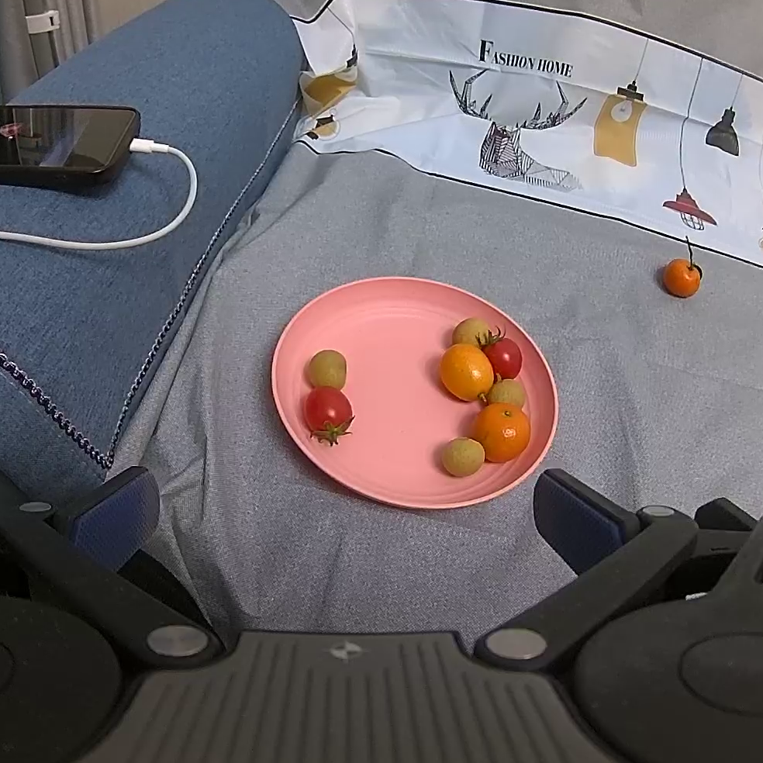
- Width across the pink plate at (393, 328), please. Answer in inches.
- 8 in
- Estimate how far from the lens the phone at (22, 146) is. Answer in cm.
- 29 cm
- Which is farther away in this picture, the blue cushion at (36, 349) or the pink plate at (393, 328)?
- the pink plate
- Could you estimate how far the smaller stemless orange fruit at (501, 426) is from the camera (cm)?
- 36 cm
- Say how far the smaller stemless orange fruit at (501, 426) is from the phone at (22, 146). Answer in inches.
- 14 in
